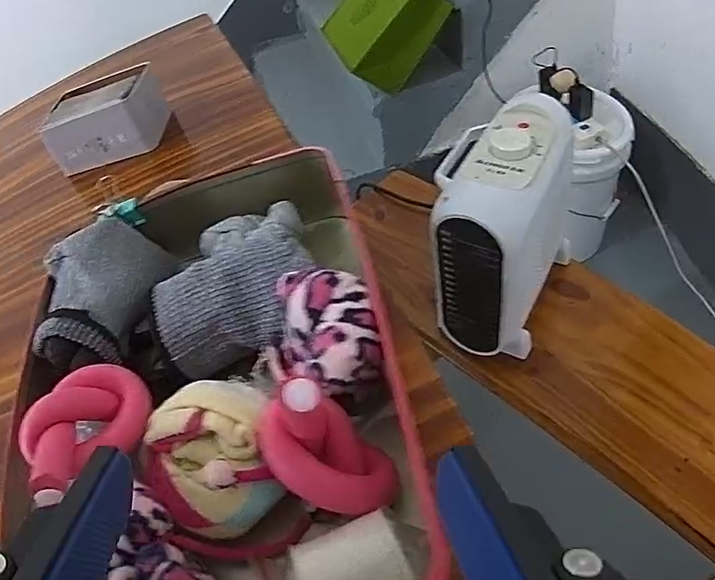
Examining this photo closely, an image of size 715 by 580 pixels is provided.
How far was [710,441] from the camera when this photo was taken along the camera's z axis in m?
0.491

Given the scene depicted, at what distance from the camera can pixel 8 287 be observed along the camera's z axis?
379 mm

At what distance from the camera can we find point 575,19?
3.593ft

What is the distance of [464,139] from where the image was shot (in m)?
0.569

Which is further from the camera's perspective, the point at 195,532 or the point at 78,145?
the point at 78,145

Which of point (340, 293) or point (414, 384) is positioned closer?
point (340, 293)

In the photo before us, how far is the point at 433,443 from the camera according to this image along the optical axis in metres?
0.236

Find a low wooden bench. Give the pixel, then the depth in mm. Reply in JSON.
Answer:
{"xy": [694, 417], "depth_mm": 513}

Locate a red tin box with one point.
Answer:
(401, 417)

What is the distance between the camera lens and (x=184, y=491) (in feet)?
0.654

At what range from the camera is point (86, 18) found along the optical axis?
61.33 inches

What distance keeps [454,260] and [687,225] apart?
3.087ft

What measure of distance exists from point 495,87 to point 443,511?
1.224 metres

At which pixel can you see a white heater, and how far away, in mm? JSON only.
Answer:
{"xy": [501, 232], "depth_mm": 457}

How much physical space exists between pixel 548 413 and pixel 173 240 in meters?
0.431

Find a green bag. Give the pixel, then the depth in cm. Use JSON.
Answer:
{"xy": [396, 14], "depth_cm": 100.9}

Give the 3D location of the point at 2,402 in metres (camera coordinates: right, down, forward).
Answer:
(-0.233, 0.074, 0.300)

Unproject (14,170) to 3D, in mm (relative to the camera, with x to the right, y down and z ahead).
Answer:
(-382, -141, 519)

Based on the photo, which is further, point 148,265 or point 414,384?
point 148,265

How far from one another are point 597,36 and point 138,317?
128.7 centimetres

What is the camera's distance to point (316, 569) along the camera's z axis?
170 millimetres
